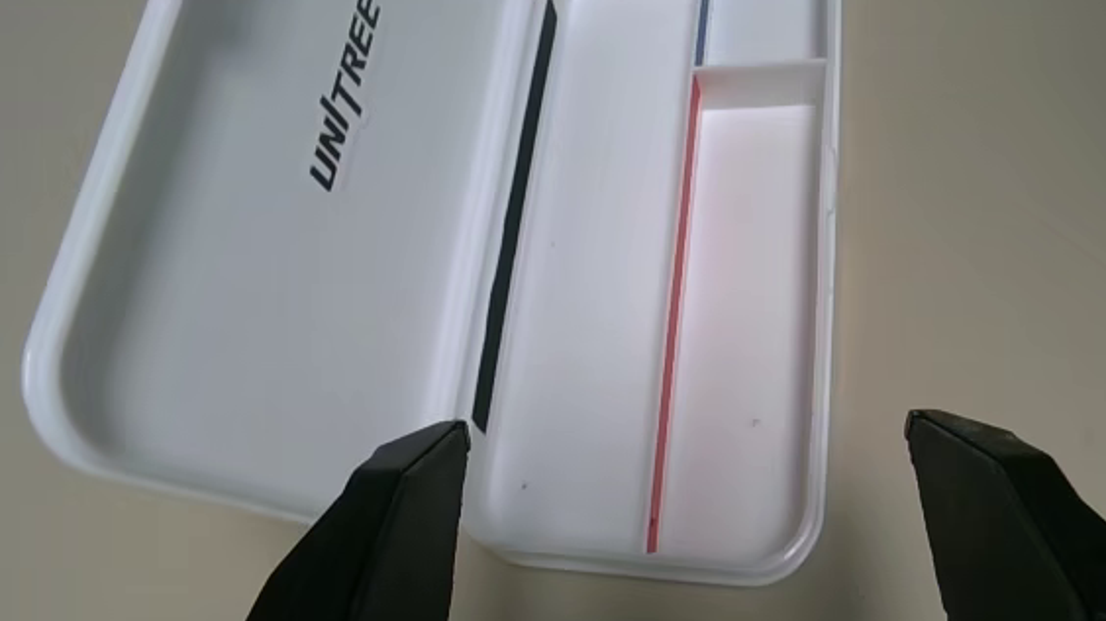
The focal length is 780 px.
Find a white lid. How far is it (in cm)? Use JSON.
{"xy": [242, 314], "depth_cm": 14.4}
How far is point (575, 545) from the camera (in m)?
0.183
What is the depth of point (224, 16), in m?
0.144
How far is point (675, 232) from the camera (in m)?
0.206
